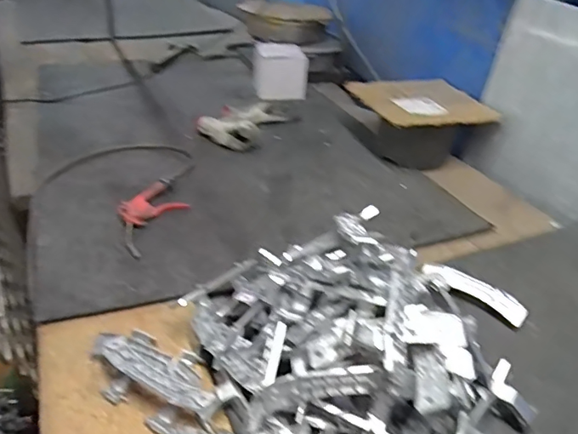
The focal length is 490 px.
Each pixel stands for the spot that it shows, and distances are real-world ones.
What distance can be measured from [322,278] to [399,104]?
2.325 ft

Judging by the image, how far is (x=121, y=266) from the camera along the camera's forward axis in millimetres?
753

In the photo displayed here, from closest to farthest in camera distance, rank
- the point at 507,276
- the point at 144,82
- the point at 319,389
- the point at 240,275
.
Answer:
1. the point at 319,389
2. the point at 240,275
3. the point at 507,276
4. the point at 144,82

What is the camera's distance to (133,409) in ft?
1.842

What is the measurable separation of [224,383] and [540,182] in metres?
0.839

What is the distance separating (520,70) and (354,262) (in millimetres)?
750

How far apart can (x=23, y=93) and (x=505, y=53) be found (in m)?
1.233

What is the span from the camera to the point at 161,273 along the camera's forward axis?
757 millimetres

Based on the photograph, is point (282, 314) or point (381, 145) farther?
point (381, 145)

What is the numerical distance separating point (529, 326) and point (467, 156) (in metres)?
0.580

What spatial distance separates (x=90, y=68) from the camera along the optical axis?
1.548m

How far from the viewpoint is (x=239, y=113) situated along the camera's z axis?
48.69 inches

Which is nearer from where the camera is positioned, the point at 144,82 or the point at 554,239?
the point at 554,239

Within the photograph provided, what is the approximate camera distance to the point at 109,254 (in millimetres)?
767

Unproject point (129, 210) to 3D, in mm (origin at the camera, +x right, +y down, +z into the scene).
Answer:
(-280, -11, 853)

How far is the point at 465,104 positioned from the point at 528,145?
162mm

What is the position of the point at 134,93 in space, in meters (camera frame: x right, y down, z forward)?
(-0.407, -0.326, 1.285)

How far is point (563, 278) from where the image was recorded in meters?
0.805

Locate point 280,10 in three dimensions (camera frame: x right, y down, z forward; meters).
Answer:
(-0.026, -0.634, 1.514)

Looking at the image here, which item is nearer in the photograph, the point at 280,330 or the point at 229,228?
the point at 280,330

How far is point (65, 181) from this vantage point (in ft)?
3.115

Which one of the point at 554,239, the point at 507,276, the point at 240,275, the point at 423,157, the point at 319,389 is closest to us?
the point at 319,389

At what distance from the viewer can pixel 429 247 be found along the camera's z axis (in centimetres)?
88.8
